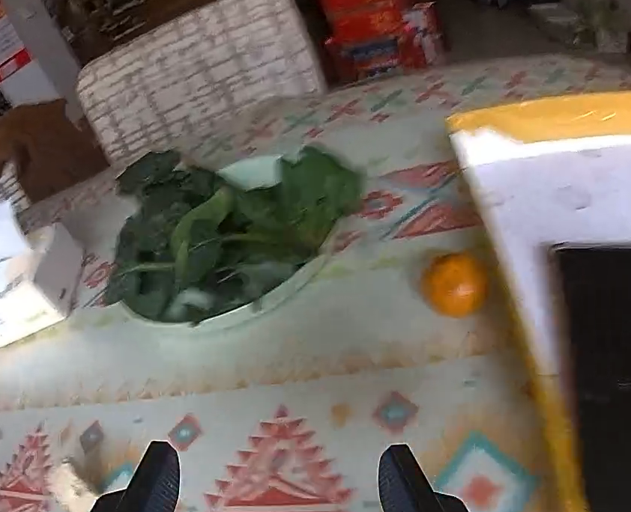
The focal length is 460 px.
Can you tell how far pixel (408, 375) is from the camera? The depth is 21.5 centimetres.
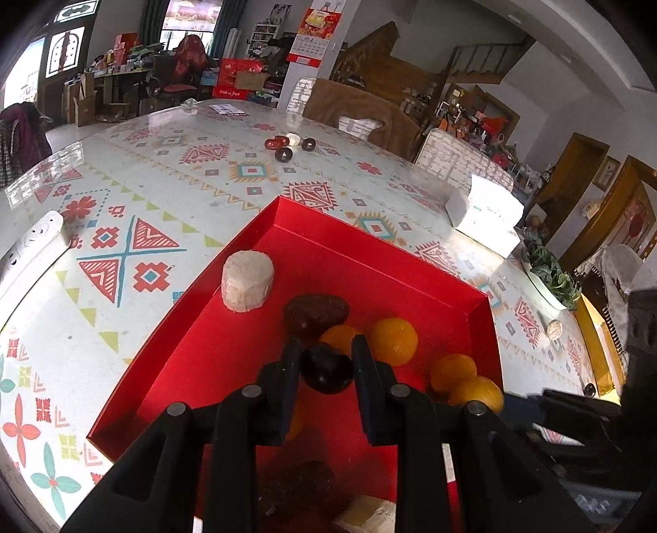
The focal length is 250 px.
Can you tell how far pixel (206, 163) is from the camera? The depth is 29.3 centimetres.
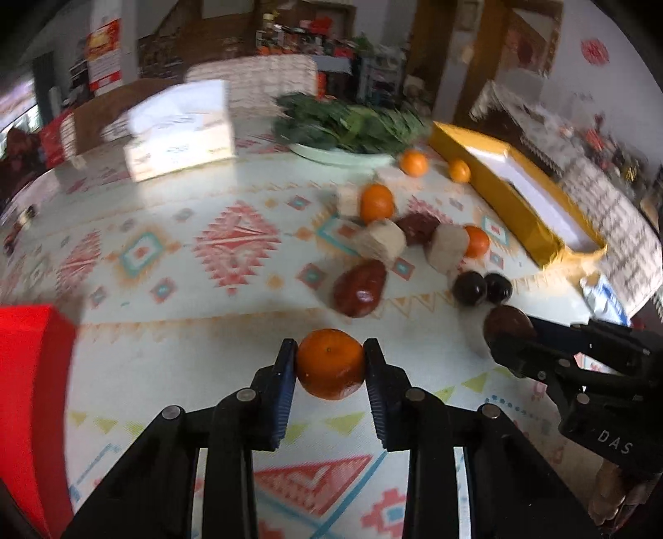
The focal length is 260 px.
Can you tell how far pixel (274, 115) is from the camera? The depth is 41.0 centimetres.
